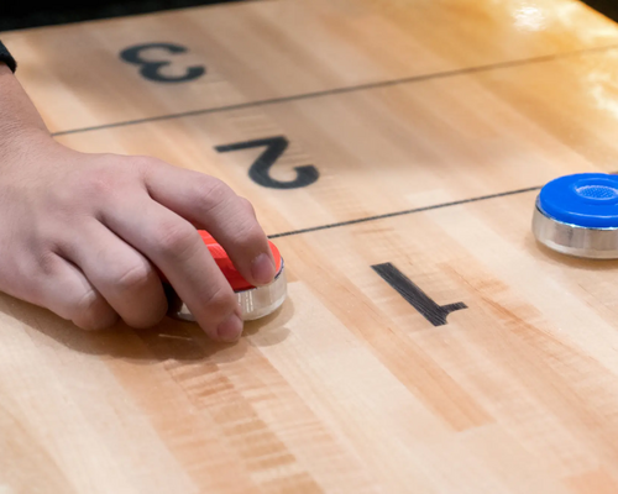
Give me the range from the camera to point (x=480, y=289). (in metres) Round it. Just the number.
0.69

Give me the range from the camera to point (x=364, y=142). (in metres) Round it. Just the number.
0.84

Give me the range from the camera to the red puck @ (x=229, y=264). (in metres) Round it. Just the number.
0.67

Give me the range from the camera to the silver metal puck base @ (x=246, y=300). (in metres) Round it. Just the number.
0.66

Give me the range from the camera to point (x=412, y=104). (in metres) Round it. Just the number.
0.89

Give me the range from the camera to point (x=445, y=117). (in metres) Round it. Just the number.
0.88

